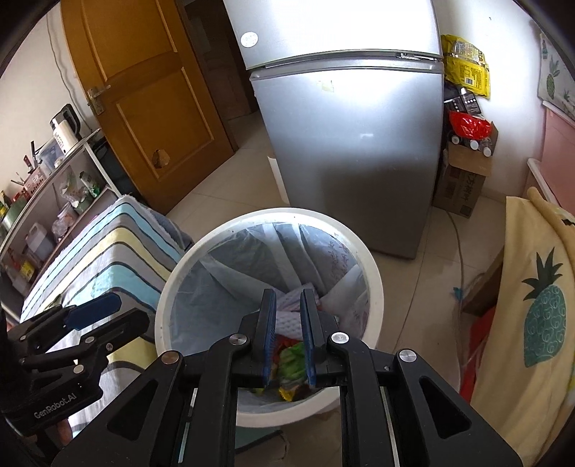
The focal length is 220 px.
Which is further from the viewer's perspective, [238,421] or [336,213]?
[336,213]

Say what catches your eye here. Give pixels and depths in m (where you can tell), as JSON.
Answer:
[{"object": "shelf rack", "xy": [54, 187]}, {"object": "wooden door", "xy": [151, 93], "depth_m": 0.907}, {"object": "green snack bag", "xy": [291, 359], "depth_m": 0.273}, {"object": "pineapple blanket", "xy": [536, 305]}]

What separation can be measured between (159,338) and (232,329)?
135mm

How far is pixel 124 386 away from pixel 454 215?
1.072 metres

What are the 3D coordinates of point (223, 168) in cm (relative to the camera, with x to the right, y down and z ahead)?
(-44.8, -52.2, 148.3)

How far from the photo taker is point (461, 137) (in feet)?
1.643

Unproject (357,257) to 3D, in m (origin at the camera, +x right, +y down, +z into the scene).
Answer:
(0.068, 0.016, 0.205)

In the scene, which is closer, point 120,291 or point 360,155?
point 120,291

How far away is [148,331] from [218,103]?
1.657 m

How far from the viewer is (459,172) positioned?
0.600 m

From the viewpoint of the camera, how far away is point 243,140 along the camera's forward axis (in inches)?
70.18

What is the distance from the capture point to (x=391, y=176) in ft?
1.559

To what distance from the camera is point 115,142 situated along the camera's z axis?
859mm

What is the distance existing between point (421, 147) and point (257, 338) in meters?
0.481

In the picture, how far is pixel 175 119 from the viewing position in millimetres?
1122

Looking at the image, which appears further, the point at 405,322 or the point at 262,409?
the point at 405,322

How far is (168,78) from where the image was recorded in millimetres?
941

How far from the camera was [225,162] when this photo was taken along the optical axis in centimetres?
155.6
